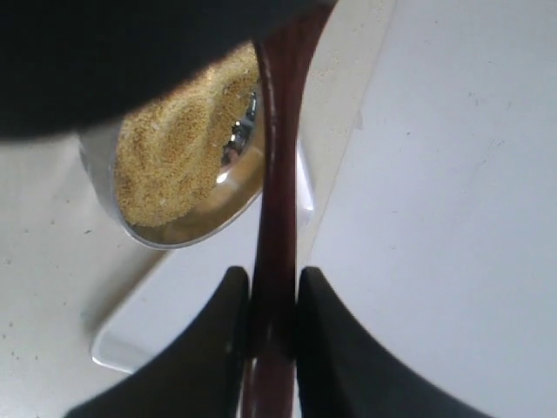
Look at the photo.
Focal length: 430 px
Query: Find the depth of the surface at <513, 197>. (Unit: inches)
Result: 17.0 in
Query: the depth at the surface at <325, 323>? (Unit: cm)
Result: 8.9 cm
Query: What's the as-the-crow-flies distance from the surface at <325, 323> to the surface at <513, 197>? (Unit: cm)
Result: 41.2 cm
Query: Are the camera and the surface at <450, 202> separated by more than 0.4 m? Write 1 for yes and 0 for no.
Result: 1
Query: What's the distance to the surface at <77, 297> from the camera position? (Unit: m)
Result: 0.297 m
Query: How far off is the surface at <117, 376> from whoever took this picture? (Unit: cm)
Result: 38.2 cm
